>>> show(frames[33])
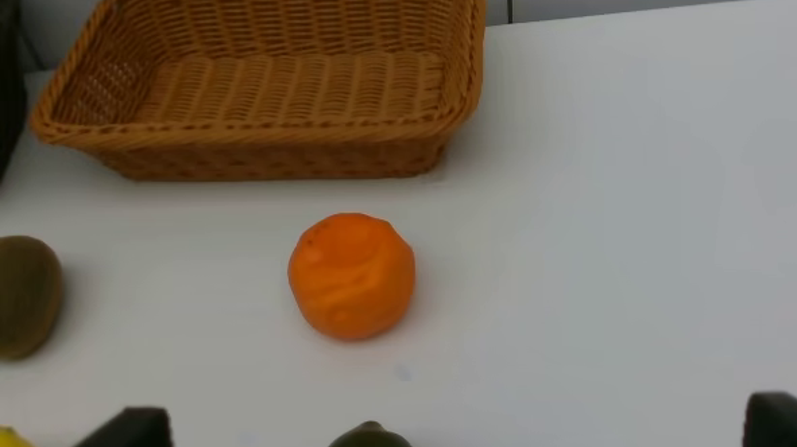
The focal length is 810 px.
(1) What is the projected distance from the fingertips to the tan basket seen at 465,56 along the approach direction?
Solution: The tan basket seen at 465,56 is 17.3 in ahead.
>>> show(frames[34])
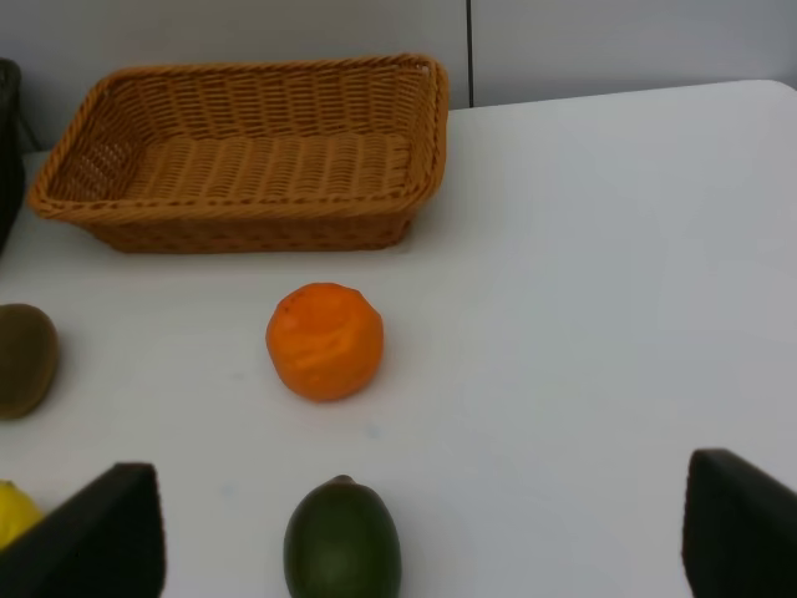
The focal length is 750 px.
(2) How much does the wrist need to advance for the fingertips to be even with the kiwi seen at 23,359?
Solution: 12.5 in or so.
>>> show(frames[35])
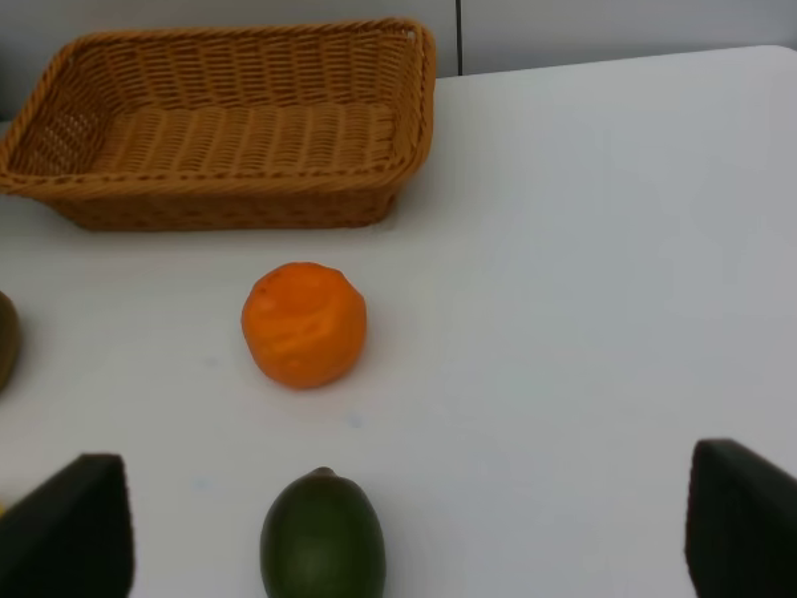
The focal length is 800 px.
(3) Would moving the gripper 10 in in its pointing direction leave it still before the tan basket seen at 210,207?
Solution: yes
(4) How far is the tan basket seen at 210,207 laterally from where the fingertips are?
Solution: About 4.6 in to the left, I think.
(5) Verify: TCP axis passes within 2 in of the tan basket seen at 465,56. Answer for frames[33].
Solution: yes
